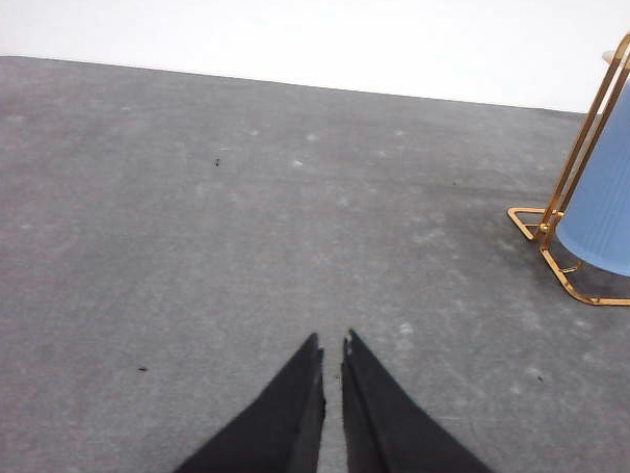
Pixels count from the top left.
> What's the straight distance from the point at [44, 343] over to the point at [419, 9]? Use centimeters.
60.3 centimeters
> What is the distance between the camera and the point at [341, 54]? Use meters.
0.674 meters
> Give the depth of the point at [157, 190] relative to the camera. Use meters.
0.402 meters
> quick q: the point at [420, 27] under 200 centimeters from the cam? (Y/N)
Y
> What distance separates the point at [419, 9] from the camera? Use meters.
0.642 meters
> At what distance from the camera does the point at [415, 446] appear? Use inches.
3.0 inches
